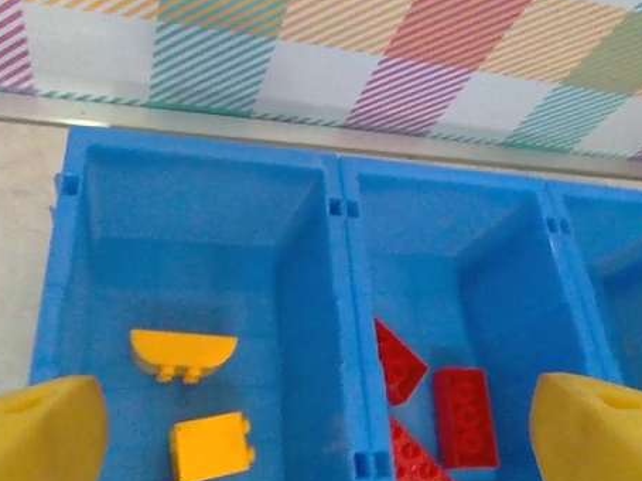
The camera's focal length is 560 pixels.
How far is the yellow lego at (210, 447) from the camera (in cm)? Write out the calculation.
Actual span ≈ 4.0 cm
Endpoints: (173, 455), (245, 441)
Apparent span = sqrt((245 - 173)^2 + (455 - 441)^2) = 73 px
Depth = focal length * actual span / apparent span = 560 * 4.0 / 73 = 30.7 cm
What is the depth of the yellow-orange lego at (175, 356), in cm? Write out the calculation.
Actual span ≈ 5.4 cm
Endpoints: (135, 354), (226, 360)
Apparent span = sqrt((226 - 135)^2 + (360 - 354)^2) = 91 px
Depth = focal length * actual span / apparent span = 560 * 5.4 / 91 = 33.2 cm
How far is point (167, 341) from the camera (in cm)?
33.3
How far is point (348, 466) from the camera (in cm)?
25.5
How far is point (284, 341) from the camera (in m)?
0.365
